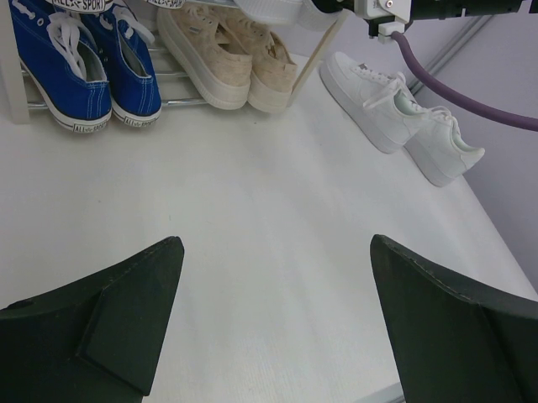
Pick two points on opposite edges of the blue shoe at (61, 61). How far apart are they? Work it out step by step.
Physical span ≈ 8.4 cm
Endpoints: (29, 73), (96, 49)
Span in pixels = sqrt((96 - 29)^2 + (73 - 49)^2) = 71 px
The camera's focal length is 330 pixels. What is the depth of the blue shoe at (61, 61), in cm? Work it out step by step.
Distance = focal length * physical span / span in pixels = 330 * 8.4 / 71 = 39.0 cm
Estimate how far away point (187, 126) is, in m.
0.521
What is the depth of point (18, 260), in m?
0.331
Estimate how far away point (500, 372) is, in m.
0.063
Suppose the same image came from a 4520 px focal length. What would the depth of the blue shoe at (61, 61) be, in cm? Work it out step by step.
Distance = focal length * physical span / span in pixels = 4520 * 8.4 / 71 = 534.8 cm
